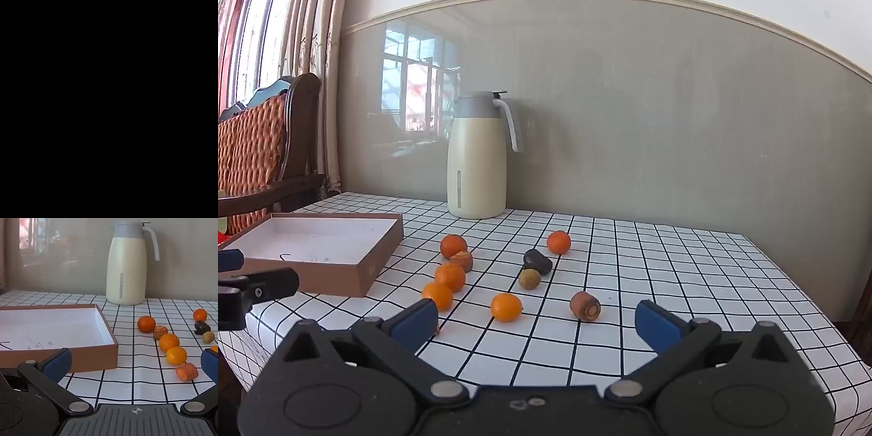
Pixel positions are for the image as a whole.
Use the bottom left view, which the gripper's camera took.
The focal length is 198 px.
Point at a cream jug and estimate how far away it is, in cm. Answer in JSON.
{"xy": [127, 268], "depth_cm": 60.3}
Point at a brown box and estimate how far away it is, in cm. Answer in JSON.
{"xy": [32, 331], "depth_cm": 39.7}
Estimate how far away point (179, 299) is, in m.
0.78
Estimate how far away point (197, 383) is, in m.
0.28
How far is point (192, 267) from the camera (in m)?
0.74
